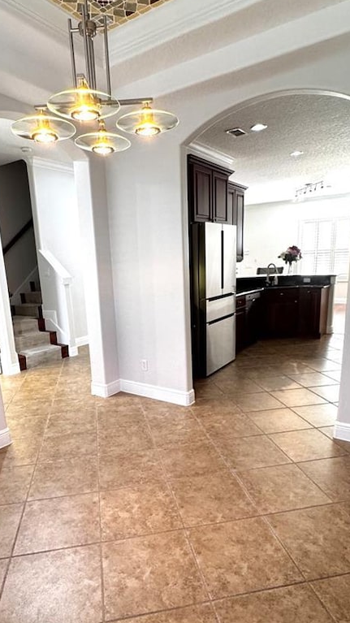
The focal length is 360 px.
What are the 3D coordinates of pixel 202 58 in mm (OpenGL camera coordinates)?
(185, 1777, -2758)

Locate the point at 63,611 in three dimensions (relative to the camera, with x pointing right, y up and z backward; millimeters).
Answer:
(-474, -1279, -1361)

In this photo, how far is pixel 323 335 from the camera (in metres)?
6.38

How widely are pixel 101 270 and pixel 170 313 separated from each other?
87cm

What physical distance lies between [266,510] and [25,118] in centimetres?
244

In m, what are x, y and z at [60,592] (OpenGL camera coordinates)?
(-0.52, -1.27, -1.45)

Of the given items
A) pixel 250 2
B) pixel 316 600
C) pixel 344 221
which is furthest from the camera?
pixel 344 221

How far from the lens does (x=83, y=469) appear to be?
2.45 metres

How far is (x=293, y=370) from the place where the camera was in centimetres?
456

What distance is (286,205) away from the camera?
9.46m

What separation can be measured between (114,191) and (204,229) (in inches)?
39.5

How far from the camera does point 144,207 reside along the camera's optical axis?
352 cm

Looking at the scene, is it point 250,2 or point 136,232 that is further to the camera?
point 136,232

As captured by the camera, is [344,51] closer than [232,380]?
Yes

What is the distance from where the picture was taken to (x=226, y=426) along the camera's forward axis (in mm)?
3046

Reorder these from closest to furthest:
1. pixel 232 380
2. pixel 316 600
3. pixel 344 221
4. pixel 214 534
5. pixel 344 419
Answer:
pixel 316 600, pixel 214 534, pixel 344 419, pixel 232 380, pixel 344 221

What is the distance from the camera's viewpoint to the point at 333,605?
139 centimetres

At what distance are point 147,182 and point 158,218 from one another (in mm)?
353

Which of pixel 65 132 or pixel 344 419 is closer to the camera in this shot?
pixel 65 132

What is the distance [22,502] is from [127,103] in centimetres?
231

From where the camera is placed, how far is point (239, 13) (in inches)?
92.8

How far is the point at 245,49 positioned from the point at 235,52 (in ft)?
0.22

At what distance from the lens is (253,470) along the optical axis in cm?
239
